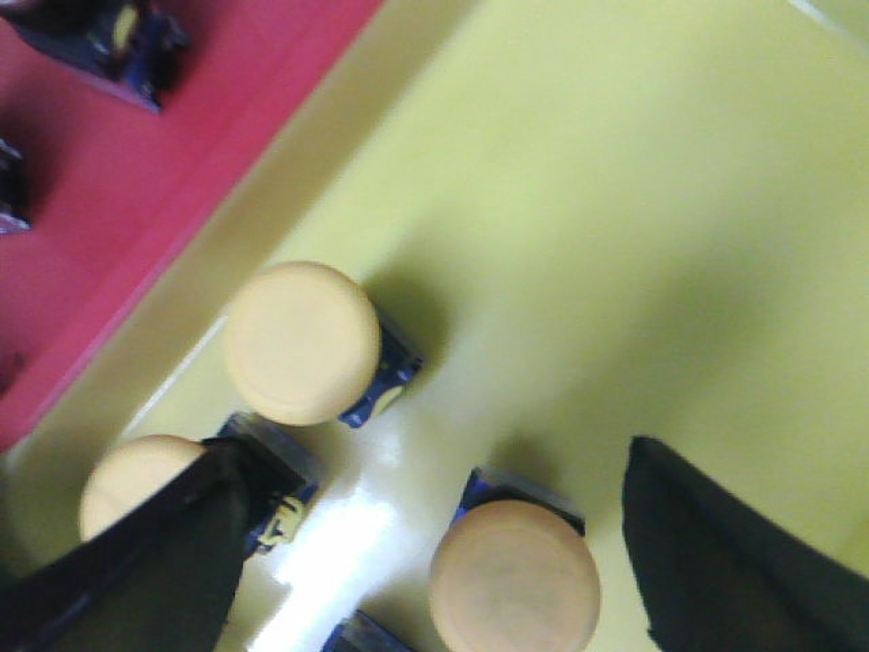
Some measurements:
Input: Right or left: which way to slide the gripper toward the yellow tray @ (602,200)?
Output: Right
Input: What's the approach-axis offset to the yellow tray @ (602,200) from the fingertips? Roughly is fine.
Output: About 13 cm
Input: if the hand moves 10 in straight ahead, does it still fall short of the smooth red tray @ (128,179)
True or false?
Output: False
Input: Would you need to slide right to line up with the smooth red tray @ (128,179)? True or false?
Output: False
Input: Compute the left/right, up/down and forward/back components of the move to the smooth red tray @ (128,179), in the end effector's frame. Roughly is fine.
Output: Left by 12 cm, up by 3 cm, forward by 15 cm
